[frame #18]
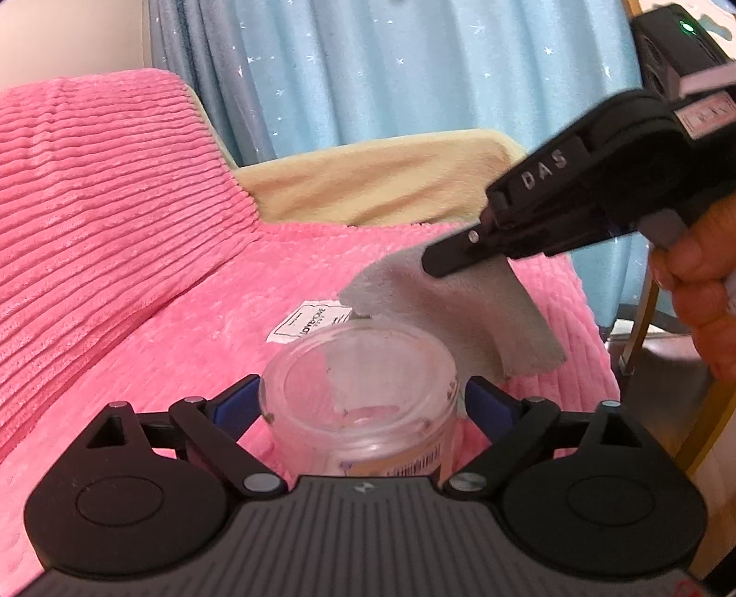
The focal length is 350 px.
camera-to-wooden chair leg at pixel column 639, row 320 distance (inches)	25.4
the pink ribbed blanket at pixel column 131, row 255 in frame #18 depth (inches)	17.3
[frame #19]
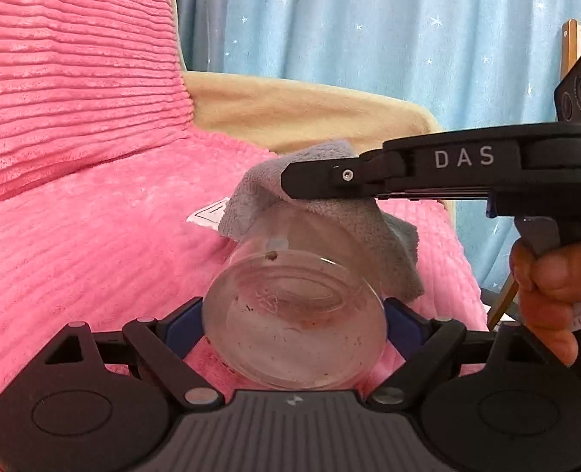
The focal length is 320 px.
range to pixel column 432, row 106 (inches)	26.0
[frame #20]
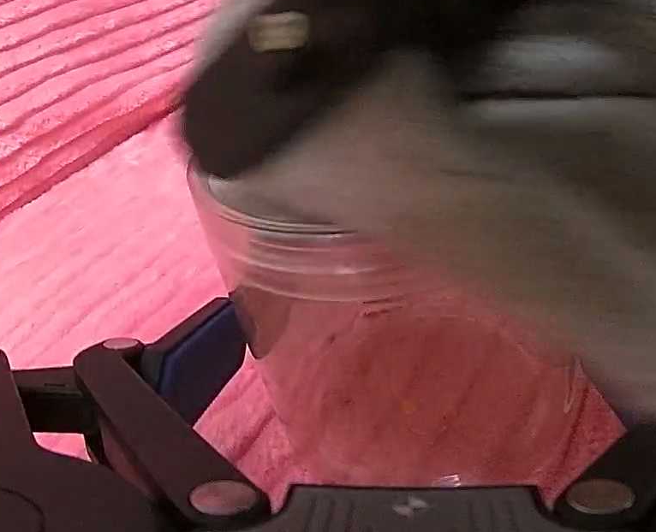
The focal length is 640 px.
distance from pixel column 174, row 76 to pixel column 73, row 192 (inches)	7.0
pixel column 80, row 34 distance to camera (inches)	20.2
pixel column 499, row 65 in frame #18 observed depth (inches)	22.5
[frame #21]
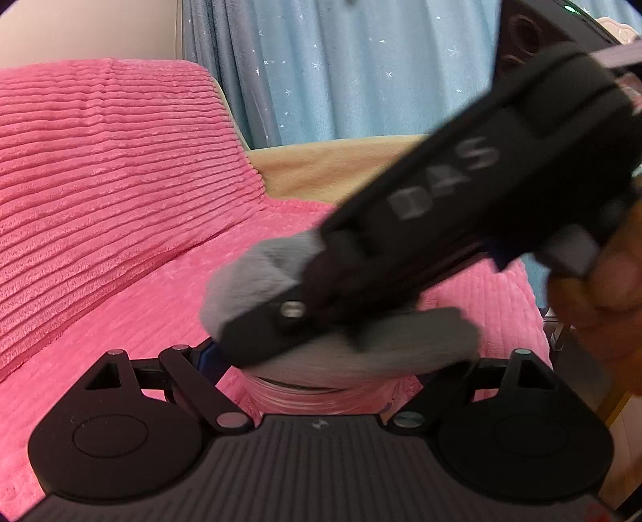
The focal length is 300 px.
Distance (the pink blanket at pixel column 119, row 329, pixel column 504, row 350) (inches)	17.4
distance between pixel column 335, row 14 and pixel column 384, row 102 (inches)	12.9
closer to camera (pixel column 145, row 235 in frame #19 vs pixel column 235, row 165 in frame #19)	pixel column 145, row 235 in frame #19
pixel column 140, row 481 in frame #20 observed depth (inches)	3.0
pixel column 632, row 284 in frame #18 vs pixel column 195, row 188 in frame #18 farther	pixel column 632, row 284 in frame #18
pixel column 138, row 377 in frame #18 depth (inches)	13.1
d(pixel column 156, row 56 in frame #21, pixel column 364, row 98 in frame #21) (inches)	28.7
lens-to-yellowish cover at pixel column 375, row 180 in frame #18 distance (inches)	25.3
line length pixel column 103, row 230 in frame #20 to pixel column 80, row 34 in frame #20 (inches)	8.7
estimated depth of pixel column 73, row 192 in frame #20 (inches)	18.7
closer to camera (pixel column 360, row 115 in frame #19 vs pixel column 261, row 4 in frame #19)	pixel column 360, row 115 in frame #19
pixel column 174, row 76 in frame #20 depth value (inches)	23.1
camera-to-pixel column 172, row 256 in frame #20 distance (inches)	13.8
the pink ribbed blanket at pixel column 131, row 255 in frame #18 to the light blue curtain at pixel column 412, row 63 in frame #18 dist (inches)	26.4
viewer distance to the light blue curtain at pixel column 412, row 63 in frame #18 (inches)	25.1
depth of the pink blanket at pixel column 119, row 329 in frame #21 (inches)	12.7
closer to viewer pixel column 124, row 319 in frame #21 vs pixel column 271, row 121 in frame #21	pixel column 124, row 319 in frame #21
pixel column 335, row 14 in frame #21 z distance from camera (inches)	25.7
